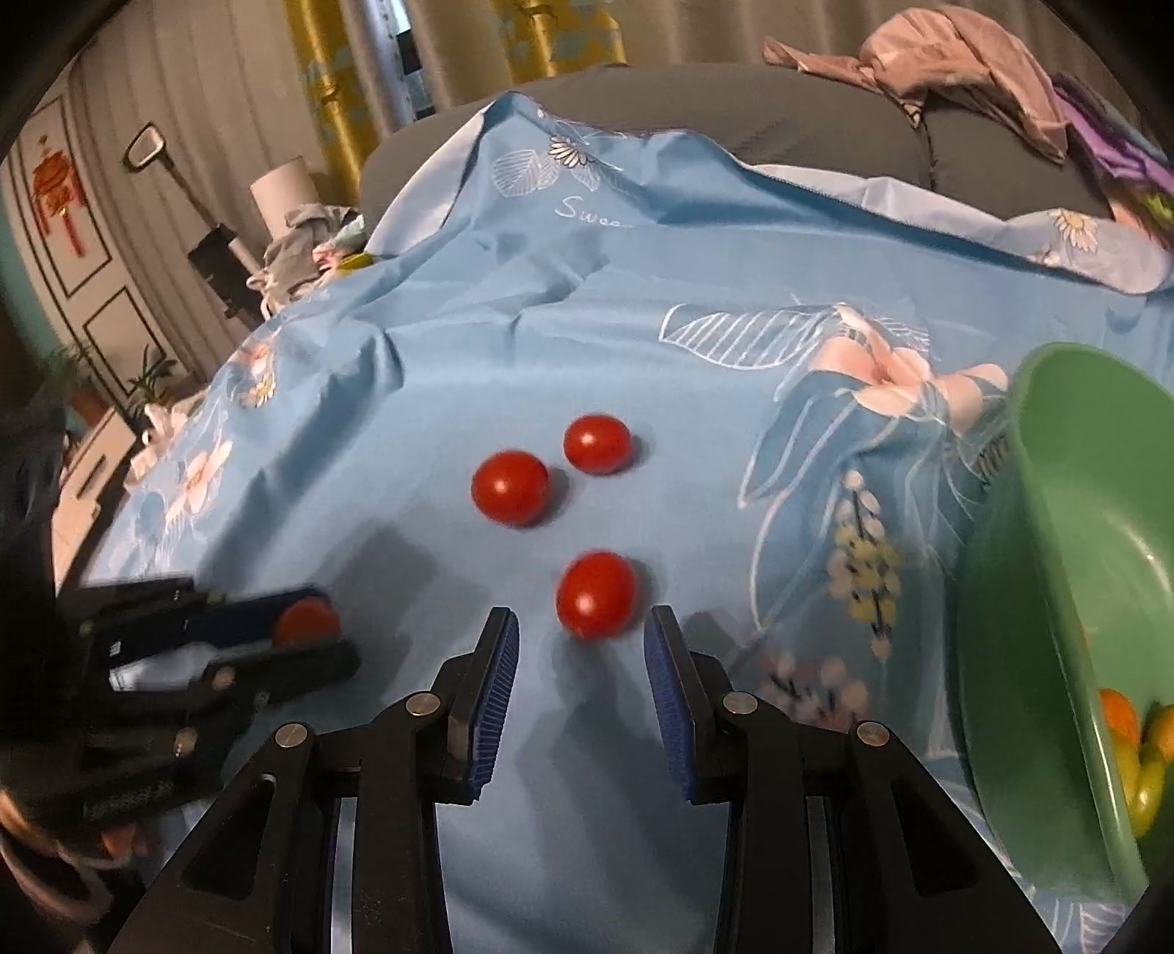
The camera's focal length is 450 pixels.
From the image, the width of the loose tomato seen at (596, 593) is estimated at 1.0 in.
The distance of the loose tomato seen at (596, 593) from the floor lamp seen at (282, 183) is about 48.3 in.
